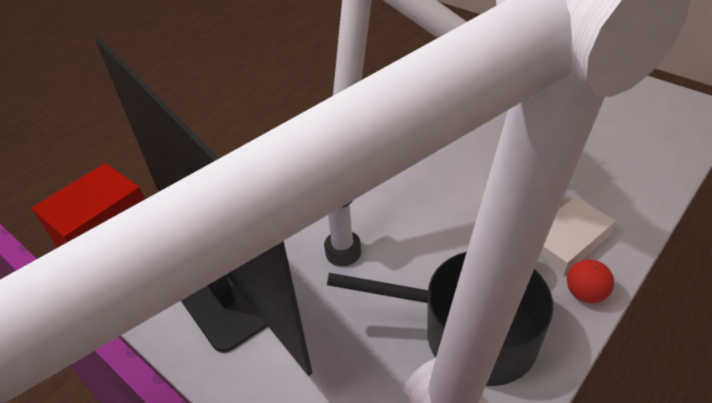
Input: Point (576, 287) and point (98, 169): how much farther off is the second one? Tell me briefly.
Output: Around 50.1 in deeper.
Input: Figure out whether point (348, 214) or point (532, 99) is nearer the camera. Tell me briefly.
Output: Point (532, 99) sits closer.
Input: How far away from the viewer does the box near (574, 235) sit? Tell me briefly.
Output: Roughly 43.4 in.
Input: is point (511, 381) nearer to camera compared to point (432, 45)
Output: Nope
Input: Guess how far point (486, 337) is from the lens. Tell me briefly.
Output: Its depth is about 23.1 in.
Input: The box near (574, 235) is how far from point (348, 214)? Tell me briefly.
Output: Straight line: 17.4 in.
